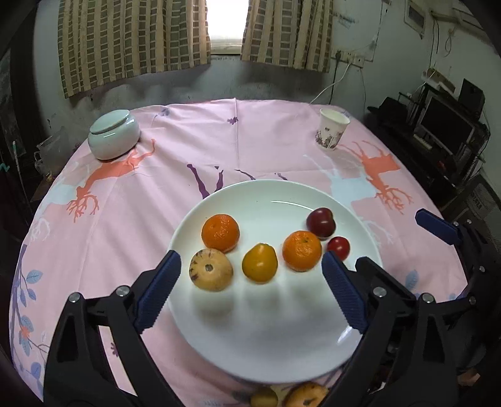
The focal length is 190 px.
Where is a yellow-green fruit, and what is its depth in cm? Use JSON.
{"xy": [260, 263], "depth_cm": 18.8}
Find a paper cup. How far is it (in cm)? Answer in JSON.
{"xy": [334, 122], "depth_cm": 35.0}
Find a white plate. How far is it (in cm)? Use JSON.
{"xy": [286, 329], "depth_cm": 16.6}
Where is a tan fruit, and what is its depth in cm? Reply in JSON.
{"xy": [211, 270], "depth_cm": 17.9}
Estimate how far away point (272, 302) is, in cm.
18.8
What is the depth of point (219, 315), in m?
0.17
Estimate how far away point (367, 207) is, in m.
0.29
